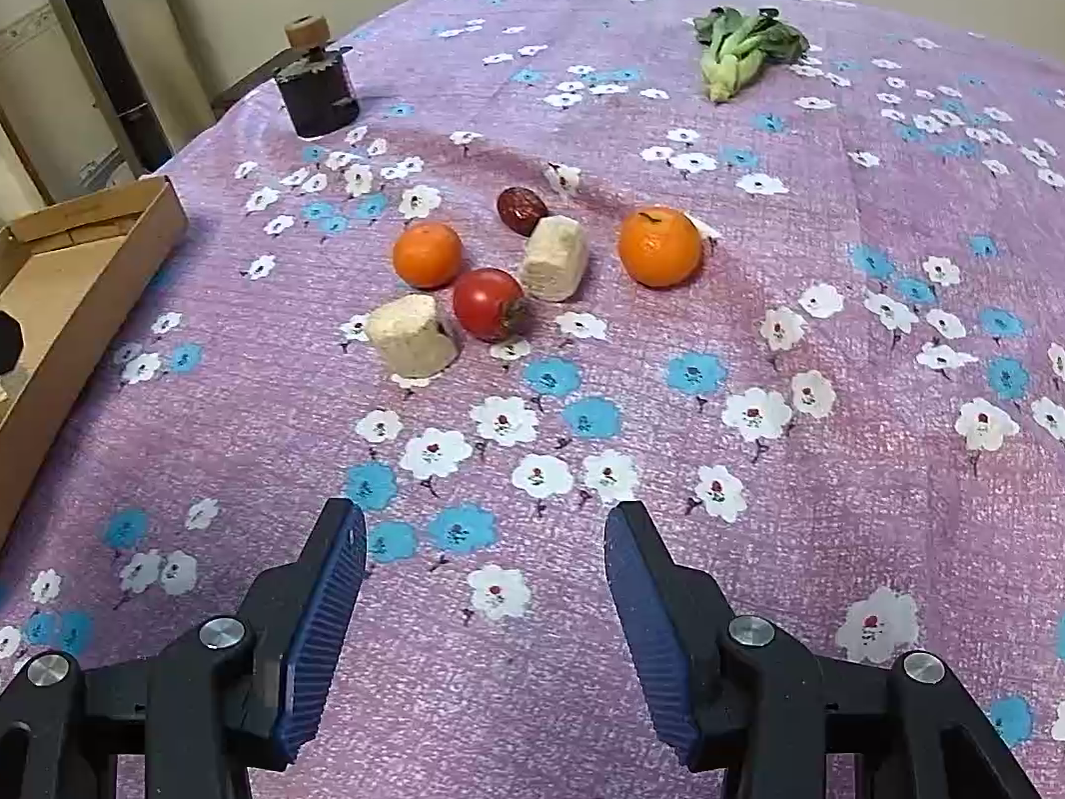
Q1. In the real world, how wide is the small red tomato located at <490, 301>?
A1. 2.9 cm

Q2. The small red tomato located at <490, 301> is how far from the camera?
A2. 24.5 cm

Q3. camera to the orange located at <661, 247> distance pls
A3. 24.6 cm

